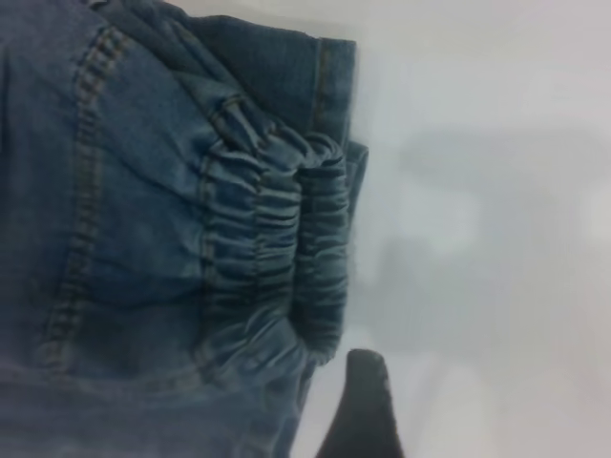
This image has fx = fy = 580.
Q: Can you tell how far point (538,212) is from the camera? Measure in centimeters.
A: 30.1 centimeters
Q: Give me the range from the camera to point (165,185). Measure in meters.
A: 0.292 meters
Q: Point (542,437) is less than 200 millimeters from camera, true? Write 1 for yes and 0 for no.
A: 0
